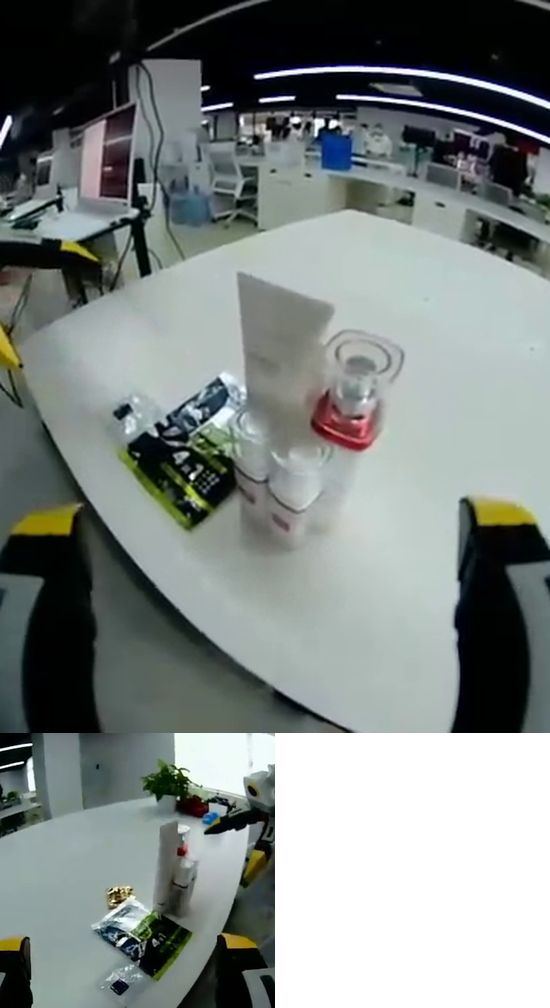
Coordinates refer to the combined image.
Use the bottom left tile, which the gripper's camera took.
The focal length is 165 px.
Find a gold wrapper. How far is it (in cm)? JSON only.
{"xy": [119, 895], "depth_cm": 37.6}
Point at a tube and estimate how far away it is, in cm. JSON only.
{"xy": [166, 863], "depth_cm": 25.5}
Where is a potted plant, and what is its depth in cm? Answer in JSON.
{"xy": [167, 778], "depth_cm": 96.9}
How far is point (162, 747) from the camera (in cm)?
196.8
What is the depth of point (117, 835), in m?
0.713
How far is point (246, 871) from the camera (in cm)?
18.1
